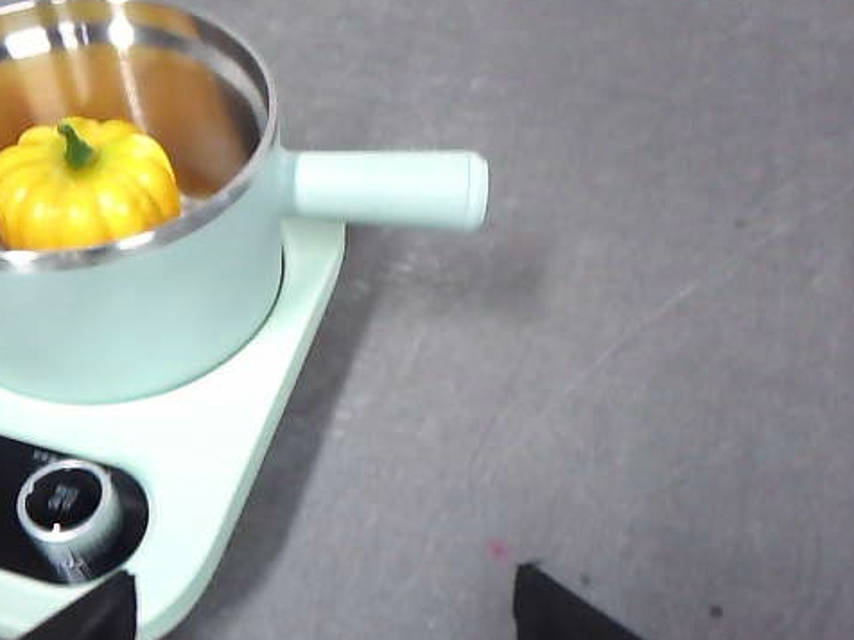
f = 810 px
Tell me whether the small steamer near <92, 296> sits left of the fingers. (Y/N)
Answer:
Y
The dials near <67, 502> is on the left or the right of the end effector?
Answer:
left
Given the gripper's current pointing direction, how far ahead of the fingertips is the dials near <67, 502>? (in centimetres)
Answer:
14.9 cm
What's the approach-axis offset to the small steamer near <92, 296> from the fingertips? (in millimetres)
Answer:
171 mm
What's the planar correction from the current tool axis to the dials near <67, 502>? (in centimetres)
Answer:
left 9.0 cm / down 6.5 cm
